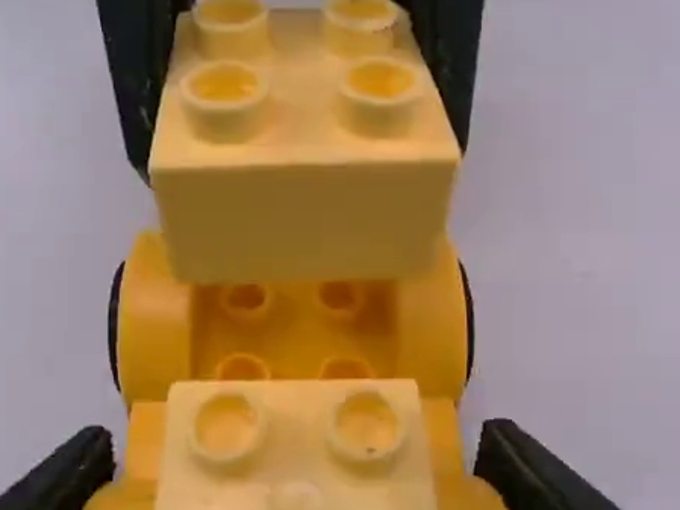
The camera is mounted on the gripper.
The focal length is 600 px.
Tell me how far it is between point (286, 170) and point (152, 409). Answer in cm. Round it. Reply in plain English.
Answer:
roughly 4 centimeters
What's the depth to point (23, 176) (cm)? Round it. Reply in plain English.
Answer:
The camera is 15 centimeters from point (23, 176).
Camera distance of point (152, 409) (cm)? Round it. Reply in plain English.
Answer:
Depth: 8 centimeters.
Can you measure point (23, 176) to point (53, 64) (cm)? Round it. Reply in plain English.
Answer:
The distance is about 5 centimeters.
Is point (450, 267) or is point (53, 64) the farther one from the camera? Reply in plain English.
Answer:
point (53, 64)
Depth reading at point (208, 232) (cm)? Round it. Reply in plain English.
Answer:
Roughly 7 centimeters.
Please identify which of point (286, 170) and point (624, 100) is nearest the camera. Reply in plain English.
Answer:
It's point (286, 170).
